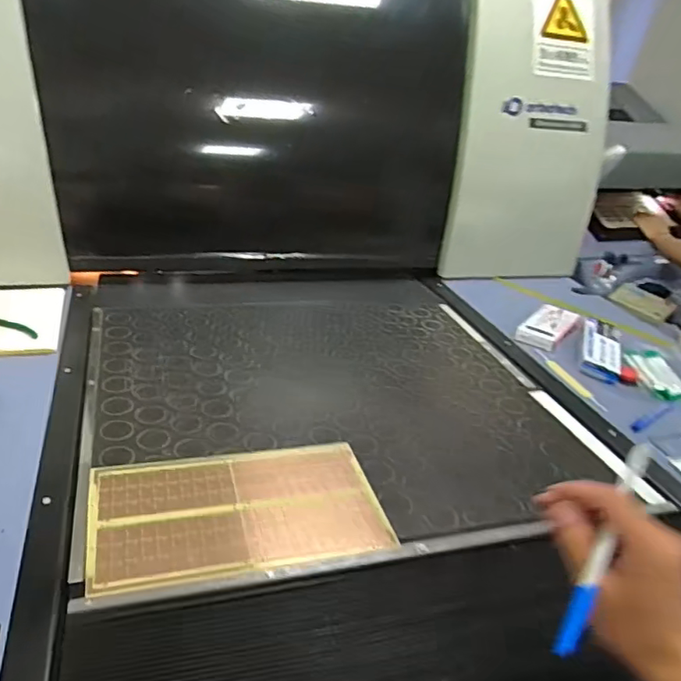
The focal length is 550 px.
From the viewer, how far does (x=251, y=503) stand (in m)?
0.60

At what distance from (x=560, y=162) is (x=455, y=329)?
0.68 meters

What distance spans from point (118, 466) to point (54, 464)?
2.97 inches

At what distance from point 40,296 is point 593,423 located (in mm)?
985

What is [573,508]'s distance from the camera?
399 millimetres

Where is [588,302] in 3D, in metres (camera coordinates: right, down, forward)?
(0.635, -0.088, 1.477)

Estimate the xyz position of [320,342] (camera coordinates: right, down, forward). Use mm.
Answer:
(-38, 8, 994)

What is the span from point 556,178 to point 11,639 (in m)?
1.54

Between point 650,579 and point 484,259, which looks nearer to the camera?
point 650,579

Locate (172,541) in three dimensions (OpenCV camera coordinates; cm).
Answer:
(-17.6, 21.2, 54.6)

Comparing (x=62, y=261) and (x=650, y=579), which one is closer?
(x=650, y=579)

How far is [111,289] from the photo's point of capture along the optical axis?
140.1cm

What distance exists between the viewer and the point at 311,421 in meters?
0.76

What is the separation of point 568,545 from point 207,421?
1.622 ft

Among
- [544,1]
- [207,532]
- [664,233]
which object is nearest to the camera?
[207,532]

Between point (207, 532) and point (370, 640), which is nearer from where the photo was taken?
point (370, 640)

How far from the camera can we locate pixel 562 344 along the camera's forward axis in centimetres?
109.7

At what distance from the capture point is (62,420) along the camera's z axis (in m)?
0.70

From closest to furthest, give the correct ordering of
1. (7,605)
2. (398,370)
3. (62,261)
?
(7,605) < (398,370) < (62,261)

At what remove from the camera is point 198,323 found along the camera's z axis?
3.270 ft

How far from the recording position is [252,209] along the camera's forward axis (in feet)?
7.25

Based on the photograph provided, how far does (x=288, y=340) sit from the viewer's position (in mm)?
983

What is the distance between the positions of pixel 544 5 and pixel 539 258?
58.4cm
